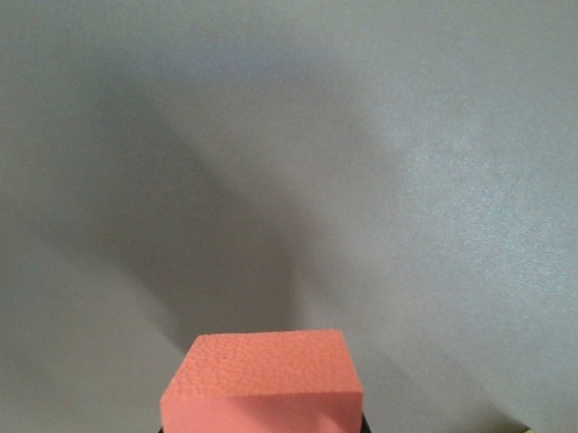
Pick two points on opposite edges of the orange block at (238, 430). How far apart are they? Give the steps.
Actual span ≈ 5.9 cm
Edges: (164, 430), (359, 430)
Apparent span = 359 - 164 = 195 px
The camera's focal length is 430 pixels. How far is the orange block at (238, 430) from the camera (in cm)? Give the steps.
Distance from the camera = focal length × actual span / apparent span = 430 × 5.9 / 195 = 13.0 cm
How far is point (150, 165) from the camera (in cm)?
21.5
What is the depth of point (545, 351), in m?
0.223
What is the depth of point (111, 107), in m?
0.209
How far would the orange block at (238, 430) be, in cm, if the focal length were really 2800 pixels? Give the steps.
Distance from the camera = focal length × actual span / apparent span = 2800 × 5.9 / 195 = 84.7 cm
